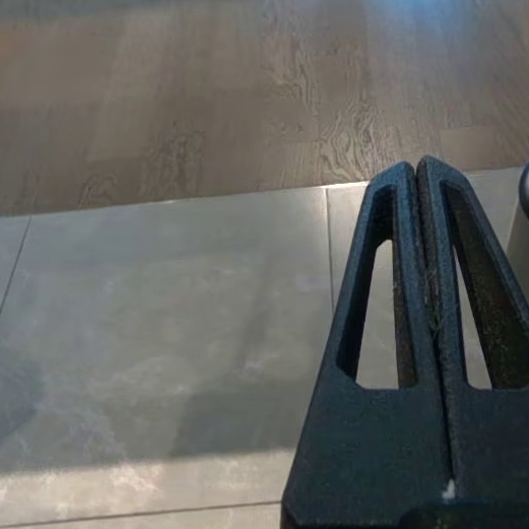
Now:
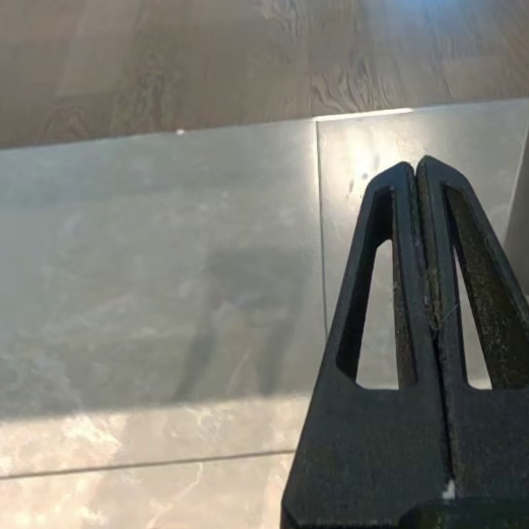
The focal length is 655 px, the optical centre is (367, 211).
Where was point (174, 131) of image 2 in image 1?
[198, 197]
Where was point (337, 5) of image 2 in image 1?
[344, 72]
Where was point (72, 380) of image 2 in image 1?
[117, 433]
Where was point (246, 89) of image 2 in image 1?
[262, 157]
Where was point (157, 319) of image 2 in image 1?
[189, 377]
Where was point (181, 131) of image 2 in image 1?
[204, 197]
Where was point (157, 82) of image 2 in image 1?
[182, 148]
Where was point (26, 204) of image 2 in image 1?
[68, 267]
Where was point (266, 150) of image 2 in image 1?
[282, 217]
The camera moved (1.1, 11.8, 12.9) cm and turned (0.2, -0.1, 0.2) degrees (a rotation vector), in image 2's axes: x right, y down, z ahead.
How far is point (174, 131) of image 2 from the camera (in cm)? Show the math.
Match in image 1: (198, 197)
Lens distortion: small
Without the rotation = (198, 197) rotated by (-0.2, 0.1, -0.2) degrees = (199, 200)
Disparity in y = 200 - 131 = 69 px
Pixels from centre = 200 - 211 = -11 px
Depth = (focal length * move down - pixels from centre * move ahead) / disparity = (655 * 11.8 - (-11) * 12.9) / 69 = (7729 - (-141.9)) / 69 = 7870.9 / 69 = 114.1 cm
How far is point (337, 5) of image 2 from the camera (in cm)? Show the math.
Match in image 1: (344, 72)
Lens distortion: small
Without the rotation = (344, 72) rotated by (-0.2, 0.1, -0.2) degrees = (345, 74)
Disparity in y = 74 - 5 = 69 px
Pixels from centre = 74 - 211 = -137 px
Depth = (focal length * move down - pixels from centre * move ahead) / disparity = (655 * 11.8 - (-137) * 12.9) / 69 = (7729 - (-1767.3)) / 69 = 9496.3 / 69 = 137.6 cm
